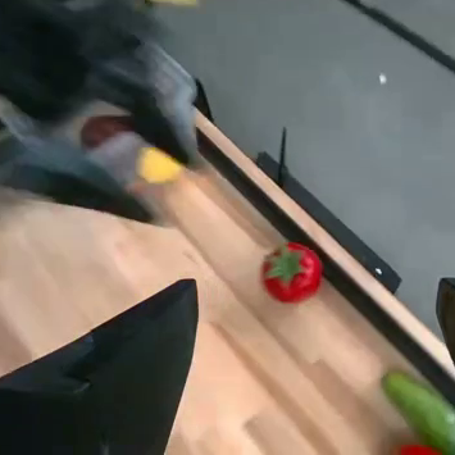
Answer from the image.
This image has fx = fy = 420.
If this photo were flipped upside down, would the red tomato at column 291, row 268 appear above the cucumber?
no

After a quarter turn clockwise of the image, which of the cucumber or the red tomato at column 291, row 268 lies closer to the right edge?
the red tomato

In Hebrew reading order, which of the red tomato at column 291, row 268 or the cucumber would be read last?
the red tomato

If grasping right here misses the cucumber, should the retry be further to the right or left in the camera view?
right

